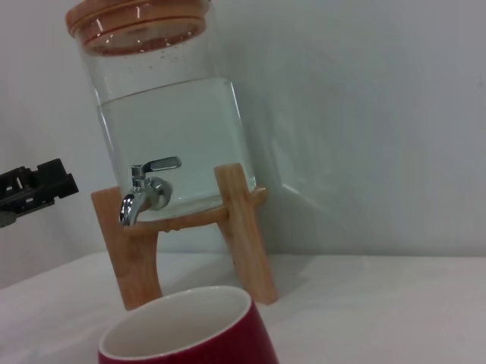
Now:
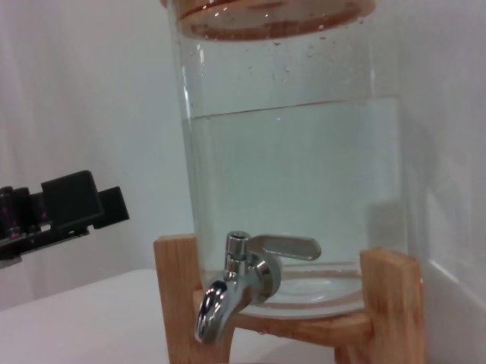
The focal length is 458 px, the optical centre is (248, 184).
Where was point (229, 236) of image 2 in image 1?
[132, 166]
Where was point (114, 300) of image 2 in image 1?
[72, 275]
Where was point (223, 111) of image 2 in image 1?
[120, 97]
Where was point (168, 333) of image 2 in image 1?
[110, 254]
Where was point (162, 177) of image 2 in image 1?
[99, 174]
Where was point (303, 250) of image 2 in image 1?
[170, 163]
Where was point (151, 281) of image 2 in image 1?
[102, 260]
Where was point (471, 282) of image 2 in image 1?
[306, 192]
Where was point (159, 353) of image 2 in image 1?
[111, 291]
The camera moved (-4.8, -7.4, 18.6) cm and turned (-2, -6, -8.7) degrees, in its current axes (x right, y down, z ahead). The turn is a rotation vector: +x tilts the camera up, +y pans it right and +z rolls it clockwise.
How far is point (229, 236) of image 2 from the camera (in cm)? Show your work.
In image 1: (132, 166)
Lens distortion: small
Without the rotation = (132, 166) rotated by (2, 6, 8.7) degrees = (187, 137)
Disparity in y = 137 − 236 = -99 px
Pixels from centre = 137 − 184 = -47 px
Depth = (focal length × move down − pixels from centre × move ahead) ÷ disparity = (458 × (-7.4) − (-47) × 18.6) ÷ (-99) = (-3389.2 − (-874.2)) ÷ (-99) = -2515 ÷ (-99) = 25.4 cm
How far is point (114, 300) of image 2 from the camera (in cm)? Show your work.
In image 1: (72, 275)
Lens distortion: small
Without the rotation = (72, 275) rotated by (2, 6, 8.7) degrees = (116, 233)
Disparity in y = 233 − 300 = -67 px
Pixels from centre = 233 − 184 = 49 px
Depth = (focal length × move down − pixels from centre × move ahead) ÷ disparity = (458 × (-7.4) − 49 × 18.6) ÷ (-67) = (-3389.2 − 911.4) ÷ (-67) = -4300.6 ÷ (-67) = 64.2 cm
